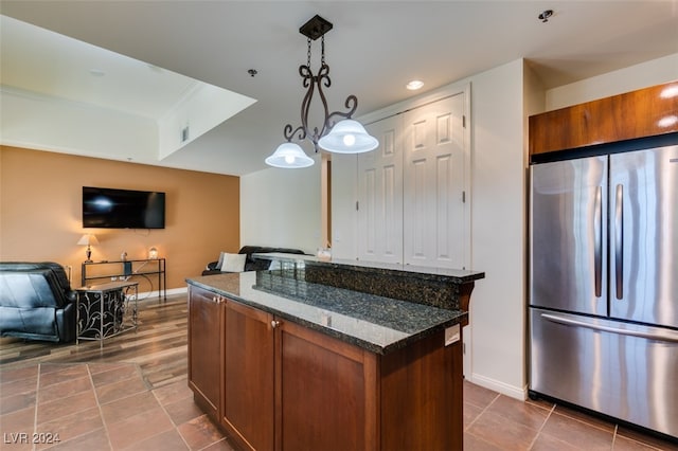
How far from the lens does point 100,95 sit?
4.37 metres

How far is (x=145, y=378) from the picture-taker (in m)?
2.71

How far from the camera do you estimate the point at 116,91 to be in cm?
421

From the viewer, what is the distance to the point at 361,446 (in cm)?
106

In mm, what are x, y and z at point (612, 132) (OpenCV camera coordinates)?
(1863, -631, 2070)

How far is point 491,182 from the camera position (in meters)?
2.46

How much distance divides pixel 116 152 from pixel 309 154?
319cm

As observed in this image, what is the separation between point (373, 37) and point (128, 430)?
3052mm

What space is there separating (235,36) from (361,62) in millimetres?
913

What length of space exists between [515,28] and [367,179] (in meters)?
1.82

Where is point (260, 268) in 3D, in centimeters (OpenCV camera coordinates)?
(-84, 46, 324)

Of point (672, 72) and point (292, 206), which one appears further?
point (292, 206)

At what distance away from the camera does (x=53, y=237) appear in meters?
4.93

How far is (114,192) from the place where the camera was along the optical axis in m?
5.41

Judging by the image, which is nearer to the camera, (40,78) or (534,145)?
(534,145)

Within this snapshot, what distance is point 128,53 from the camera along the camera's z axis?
2178mm

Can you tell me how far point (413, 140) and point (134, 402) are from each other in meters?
3.22

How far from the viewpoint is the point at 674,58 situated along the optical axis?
87.7 inches

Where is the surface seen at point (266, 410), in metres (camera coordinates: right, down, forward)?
(-0.35, 0.90, 1.48)

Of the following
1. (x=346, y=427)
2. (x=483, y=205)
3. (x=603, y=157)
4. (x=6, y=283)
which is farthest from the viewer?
(x=6, y=283)

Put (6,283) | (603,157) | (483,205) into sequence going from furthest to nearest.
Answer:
(6,283) → (483,205) → (603,157)

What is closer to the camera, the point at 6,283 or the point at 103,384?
the point at 103,384

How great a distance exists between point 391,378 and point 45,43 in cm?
442
